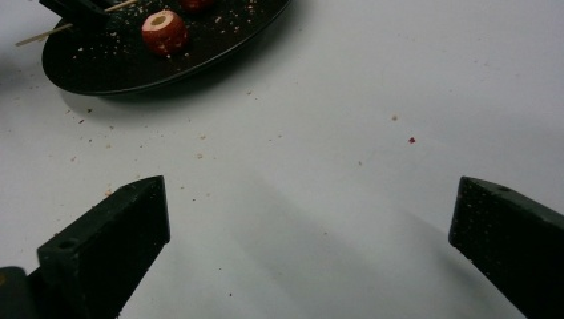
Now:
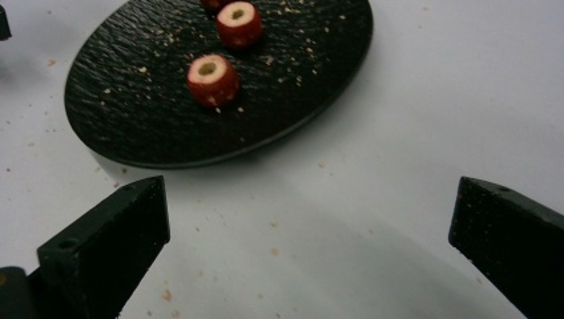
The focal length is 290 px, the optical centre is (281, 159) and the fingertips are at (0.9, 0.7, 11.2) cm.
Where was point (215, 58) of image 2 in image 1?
[165, 12]
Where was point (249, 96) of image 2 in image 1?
[196, 46]
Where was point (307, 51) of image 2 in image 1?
[249, 8]
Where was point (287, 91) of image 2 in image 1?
[226, 37]
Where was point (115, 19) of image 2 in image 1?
out of view
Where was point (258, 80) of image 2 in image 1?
[206, 33]
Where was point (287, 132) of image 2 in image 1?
[218, 56]
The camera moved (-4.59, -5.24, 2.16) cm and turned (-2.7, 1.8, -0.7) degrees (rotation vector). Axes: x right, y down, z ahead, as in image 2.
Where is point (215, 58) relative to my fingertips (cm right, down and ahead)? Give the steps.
In image 1: (165, 12)
Lens distortion: small
Without the rotation = (165, 12) rotated by (2.7, -1.8, 0.7) degrees = (153, -9)
Parallax in y = -9 - 58 = -67 px
Pixels from centre = -9 - 159 = -168 px
Depth = (focal length * move down - pixels from centre * move ahead) / parallax = (290 * (-5.24) - (-168) * 2.16) / (-67) = (-1519.6 - (-362.88)) / (-67) = -1156.72 / (-67) = 17.3 cm
Right of the camera = (x - centre x) * depth / focal length = (215 - 281) * 17.3 / 290 = -3.9 cm
Down from the camera = (y - centre y) * depth / focal length = (58 - 159) * 17.3 / 290 = -6.0 cm
Offset = (right, down, depth) - fingertips = (-3.9, -6.0, 17.3) - (0.9, 0.7, 11.2) = (-4.8, -6.7, 6.1) cm
Is that point where the fingertips would close? no
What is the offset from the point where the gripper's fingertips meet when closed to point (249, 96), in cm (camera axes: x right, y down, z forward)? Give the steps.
In image 1: (196, 46)
Lens distortion: small
Without the rotation = (196, 46) rotated by (2.7, -1.8, 0.7) degrees = (186, 28)
Parallax in y = 28 - 96 = -68 px
Pixels from centre = 28 - 159 = -131 px
Depth = (focal length * move down - pixels from centre * move ahead) / parallax = (290 * (-5.24) - (-131) * 2.16) / (-68) = (-1519.6 - (-282.96)) / (-68) = -1236.64 / (-68) = 18.2 cm
Right of the camera = (x - centre x) * depth / focal length = (249 - 281) * 18.2 / 290 = -2.0 cm
Down from the camera = (y - centre y) * depth / focal length = (96 - 159) * 18.2 / 290 = -4.0 cm
Offset = (right, down, depth) - fingertips = (-2.0, -4.0, 18.2) - (0.9, 0.7, 11.2) = (-2.9, -4.7, 7.0) cm
Is that point where the fingertips would close? no
